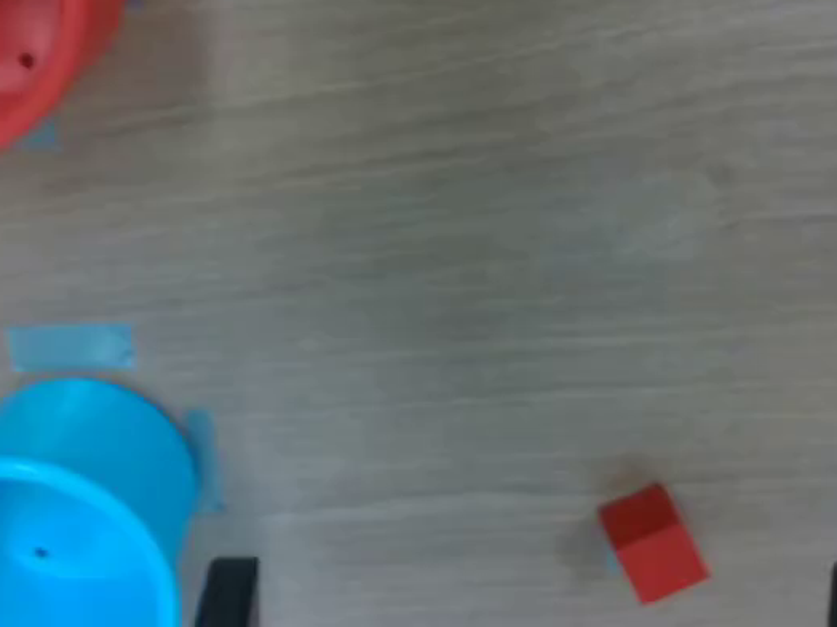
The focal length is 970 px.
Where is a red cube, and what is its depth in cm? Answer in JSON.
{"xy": [660, 559], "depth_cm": 33.4}
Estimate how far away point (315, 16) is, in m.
0.307
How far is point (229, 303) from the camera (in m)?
0.340
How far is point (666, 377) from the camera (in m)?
0.341
